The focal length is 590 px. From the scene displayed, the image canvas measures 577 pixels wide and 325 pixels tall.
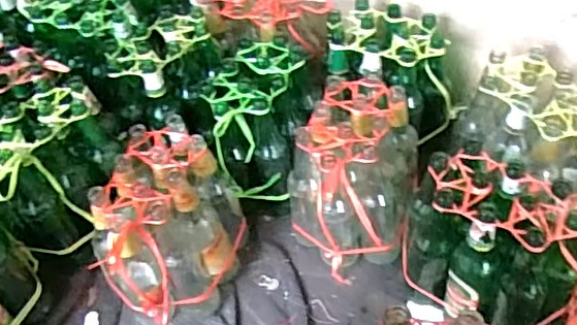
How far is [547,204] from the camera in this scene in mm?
841

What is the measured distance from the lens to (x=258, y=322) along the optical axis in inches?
41.18

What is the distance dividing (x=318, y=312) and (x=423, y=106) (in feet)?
1.43

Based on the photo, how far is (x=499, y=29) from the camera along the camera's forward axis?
1.14 metres

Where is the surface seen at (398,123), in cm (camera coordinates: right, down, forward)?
(18.9, -6.7, 100.7)

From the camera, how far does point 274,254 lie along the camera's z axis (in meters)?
1.09

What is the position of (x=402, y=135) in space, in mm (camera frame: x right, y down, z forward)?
(198, -47, 1026)

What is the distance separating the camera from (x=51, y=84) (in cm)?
107.6

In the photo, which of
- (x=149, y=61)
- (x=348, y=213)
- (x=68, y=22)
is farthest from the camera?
(x=68, y=22)

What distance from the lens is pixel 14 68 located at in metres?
1.11

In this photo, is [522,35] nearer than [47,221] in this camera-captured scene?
No

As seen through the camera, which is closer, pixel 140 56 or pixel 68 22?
pixel 140 56

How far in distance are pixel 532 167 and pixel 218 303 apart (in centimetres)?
59.3

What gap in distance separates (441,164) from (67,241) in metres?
0.67

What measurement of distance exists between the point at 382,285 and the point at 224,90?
452 mm

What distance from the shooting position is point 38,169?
3.212 ft

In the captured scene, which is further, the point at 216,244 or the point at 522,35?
the point at 522,35

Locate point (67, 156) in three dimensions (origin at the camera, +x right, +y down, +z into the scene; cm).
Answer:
(-38.1, -1.1, 101.2)

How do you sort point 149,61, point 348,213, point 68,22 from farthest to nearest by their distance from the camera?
1. point 68,22
2. point 149,61
3. point 348,213

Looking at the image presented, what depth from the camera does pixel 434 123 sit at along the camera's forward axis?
1150 millimetres

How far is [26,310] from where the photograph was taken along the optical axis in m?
0.97

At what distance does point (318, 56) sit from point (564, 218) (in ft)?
2.07

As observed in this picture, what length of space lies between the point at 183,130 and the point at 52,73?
0.30 metres
